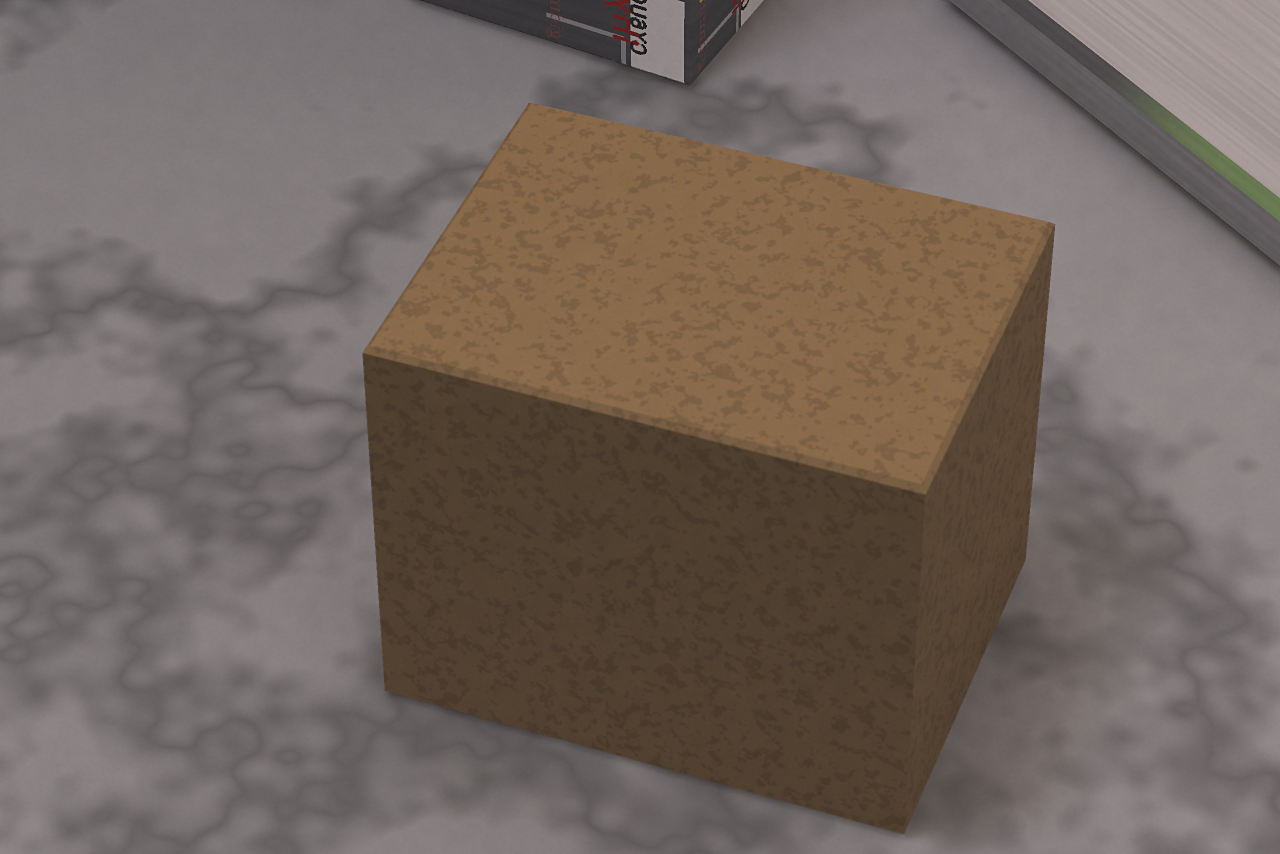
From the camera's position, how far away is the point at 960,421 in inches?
19.25

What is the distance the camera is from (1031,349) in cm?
52.4

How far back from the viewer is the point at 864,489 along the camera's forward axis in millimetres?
482

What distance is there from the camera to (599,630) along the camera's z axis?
0.517m

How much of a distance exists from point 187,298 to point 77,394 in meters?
0.027

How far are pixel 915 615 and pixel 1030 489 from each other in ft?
0.204

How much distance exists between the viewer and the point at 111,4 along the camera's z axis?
0.665 meters

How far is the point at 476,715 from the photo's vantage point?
53.7cm

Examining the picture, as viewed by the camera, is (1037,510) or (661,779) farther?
(1037,510)

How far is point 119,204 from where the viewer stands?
0.623 meters

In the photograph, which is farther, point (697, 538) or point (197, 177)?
point (197, 177)

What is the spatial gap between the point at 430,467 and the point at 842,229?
0.209 feet

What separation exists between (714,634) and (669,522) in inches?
0.75

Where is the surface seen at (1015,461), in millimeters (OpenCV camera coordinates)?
(52, 5, 533)

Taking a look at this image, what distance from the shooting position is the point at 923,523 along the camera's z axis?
48.2 cm

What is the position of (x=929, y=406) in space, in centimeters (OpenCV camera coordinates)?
(3.7, -0.3, 49.0)
